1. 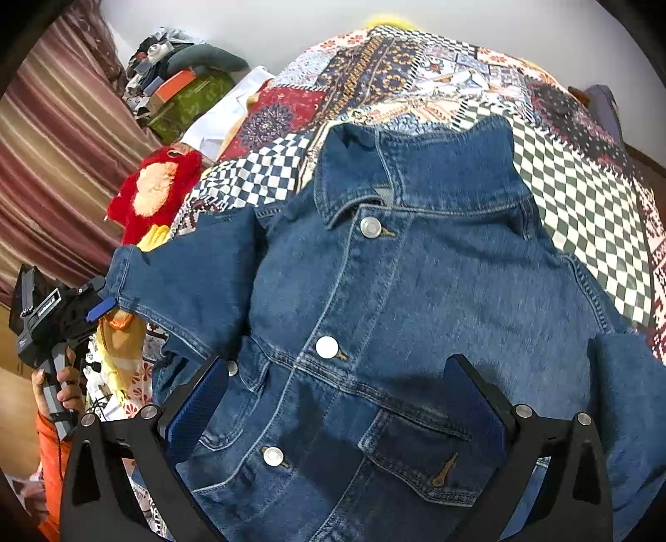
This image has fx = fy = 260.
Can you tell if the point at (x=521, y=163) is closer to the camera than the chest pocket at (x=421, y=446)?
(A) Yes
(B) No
B
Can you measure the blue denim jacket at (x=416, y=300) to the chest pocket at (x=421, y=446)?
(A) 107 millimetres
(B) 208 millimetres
A
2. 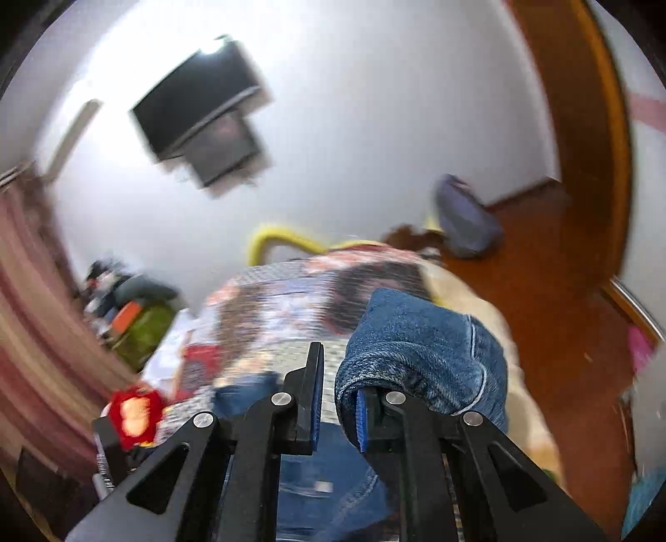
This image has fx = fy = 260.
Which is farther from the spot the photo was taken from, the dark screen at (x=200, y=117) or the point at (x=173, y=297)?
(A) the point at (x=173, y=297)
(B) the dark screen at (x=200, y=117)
A
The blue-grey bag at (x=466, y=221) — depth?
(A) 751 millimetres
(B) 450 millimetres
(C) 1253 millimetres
C
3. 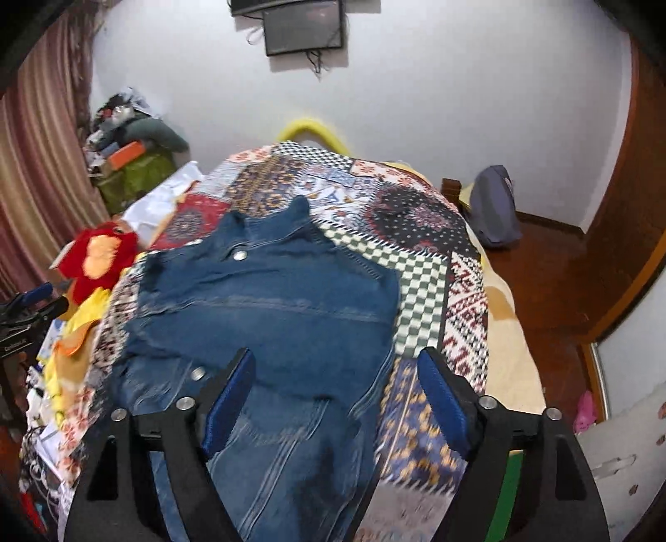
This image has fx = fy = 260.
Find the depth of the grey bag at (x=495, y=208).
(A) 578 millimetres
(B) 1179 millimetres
B
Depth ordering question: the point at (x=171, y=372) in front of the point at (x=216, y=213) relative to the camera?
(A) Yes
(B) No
A
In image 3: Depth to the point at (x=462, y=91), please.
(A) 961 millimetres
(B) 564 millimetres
A
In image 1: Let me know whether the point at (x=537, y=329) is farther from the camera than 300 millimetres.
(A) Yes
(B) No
B
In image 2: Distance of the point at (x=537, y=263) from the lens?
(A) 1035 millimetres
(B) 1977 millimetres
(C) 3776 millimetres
A
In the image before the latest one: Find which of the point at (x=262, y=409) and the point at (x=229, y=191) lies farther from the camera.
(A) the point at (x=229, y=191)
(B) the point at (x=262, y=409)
A
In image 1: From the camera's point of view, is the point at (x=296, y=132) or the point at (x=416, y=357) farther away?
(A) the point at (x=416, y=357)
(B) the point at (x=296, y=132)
B
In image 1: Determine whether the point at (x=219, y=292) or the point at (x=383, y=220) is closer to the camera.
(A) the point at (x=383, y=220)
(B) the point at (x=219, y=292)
A
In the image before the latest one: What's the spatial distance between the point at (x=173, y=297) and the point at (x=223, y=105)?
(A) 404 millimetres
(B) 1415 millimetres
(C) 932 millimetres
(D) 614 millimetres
B
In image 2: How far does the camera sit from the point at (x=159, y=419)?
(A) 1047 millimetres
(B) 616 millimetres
B
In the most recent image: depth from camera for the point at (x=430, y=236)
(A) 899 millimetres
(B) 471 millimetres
B
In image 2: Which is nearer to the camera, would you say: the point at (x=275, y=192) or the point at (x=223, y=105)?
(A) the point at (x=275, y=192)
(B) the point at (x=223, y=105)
B
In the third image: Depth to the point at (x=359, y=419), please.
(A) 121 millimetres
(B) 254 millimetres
B
